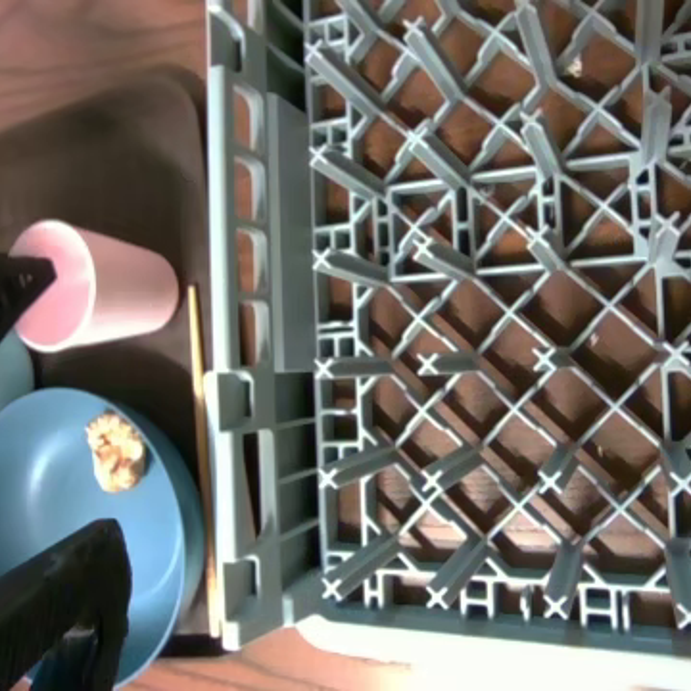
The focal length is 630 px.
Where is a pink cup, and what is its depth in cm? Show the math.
Pixel: (108, 300)
Edge pixels: (91, 233), (99, 342)
Size in pixels = √((99 - 91)² + (342 - 233)²) = 109 px
Real size ≈ 6.7 cm
Distance from the camera = focal length × real size / size in pixels = 630 × 6.7 / 109 = 38.7 cm
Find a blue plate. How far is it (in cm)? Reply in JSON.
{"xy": [31, 498], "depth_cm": 46.5}
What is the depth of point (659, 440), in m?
0.322
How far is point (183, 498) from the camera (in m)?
0.394
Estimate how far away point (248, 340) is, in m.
0.339
